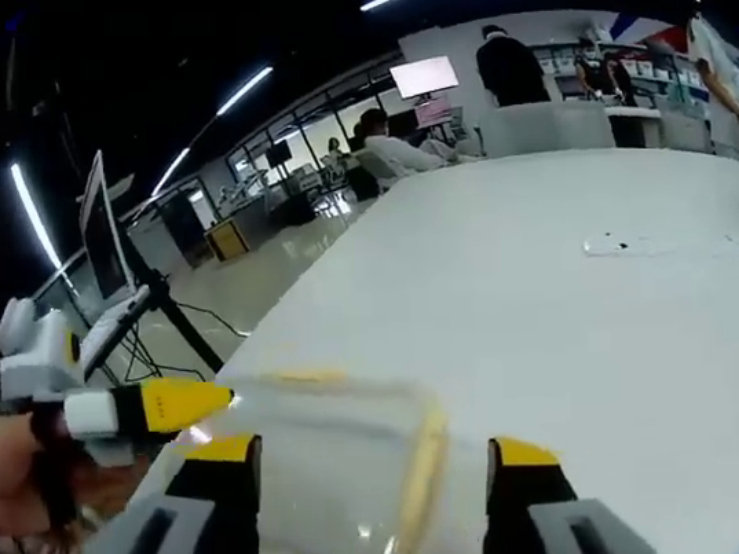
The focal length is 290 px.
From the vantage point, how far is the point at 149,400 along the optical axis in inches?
4.40

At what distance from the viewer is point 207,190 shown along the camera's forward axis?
15.339ft

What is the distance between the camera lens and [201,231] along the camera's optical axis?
4.73 m

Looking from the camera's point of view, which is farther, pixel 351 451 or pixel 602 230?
pixel 602 230

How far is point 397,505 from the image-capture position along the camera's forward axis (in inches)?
5.39

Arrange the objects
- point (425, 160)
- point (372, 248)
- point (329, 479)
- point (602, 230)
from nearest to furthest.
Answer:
point (329, 479) < point (602, 230) < point (372, 248) < point (425, 160)

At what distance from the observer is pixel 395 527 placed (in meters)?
0.12

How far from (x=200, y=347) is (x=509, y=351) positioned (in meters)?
0.64

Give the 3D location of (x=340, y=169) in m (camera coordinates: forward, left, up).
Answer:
(4.483, 0.466, 1.751)

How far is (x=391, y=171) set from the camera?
6.035 feet

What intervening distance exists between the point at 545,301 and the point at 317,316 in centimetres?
27.5

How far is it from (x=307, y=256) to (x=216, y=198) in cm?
330.7

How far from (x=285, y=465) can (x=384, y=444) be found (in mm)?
85

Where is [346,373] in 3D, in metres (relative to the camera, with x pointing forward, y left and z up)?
(0.263, 0.022, -0.091)

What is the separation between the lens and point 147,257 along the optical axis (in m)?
4.20

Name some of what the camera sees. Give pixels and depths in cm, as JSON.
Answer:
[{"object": "white table", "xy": [591, 319], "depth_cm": 19.2}]

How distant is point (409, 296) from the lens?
0.33 m
